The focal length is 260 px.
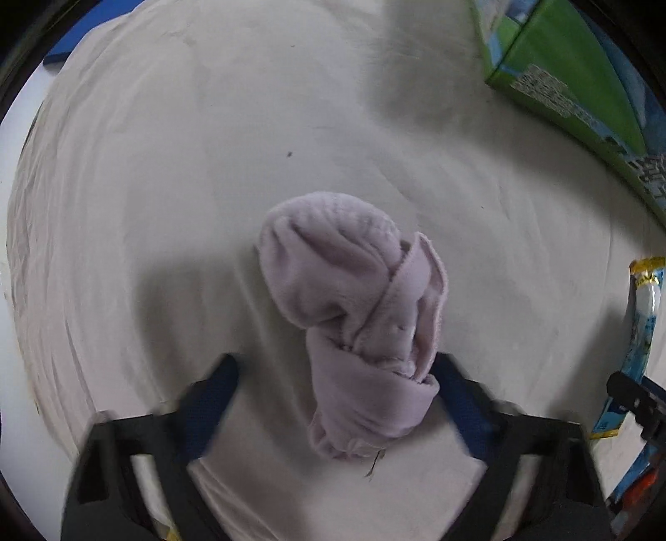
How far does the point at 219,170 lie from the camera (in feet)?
0.34

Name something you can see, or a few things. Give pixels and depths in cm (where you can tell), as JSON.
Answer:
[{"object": "packet", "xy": [641, 333]}, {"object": "rolled lilac cloth", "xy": [350, 300], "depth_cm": 7.5}, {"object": "white sheet", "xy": [167, 167], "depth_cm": 10.5}]

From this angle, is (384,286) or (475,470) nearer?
(384,286)

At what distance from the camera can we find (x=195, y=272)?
0.11 metres

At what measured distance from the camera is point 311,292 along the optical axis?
7.8 cm

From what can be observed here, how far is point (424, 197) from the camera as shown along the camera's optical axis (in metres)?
0.10

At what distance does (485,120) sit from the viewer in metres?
0.09

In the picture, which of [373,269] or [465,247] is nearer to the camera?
[373,269]

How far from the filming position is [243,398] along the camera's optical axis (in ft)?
0.37

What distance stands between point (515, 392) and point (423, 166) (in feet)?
0.40

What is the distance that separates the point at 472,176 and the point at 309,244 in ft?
0.26

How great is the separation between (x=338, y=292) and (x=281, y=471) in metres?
0.12

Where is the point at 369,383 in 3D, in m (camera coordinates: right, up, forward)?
(0.010, -0.031, 0.073)

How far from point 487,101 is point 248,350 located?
0.17 m

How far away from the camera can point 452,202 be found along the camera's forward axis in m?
0.10

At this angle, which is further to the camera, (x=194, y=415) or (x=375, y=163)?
(x=375, y=163)

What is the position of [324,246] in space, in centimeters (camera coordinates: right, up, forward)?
(-0.3, 1.1, 7.7)

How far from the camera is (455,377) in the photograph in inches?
3.27
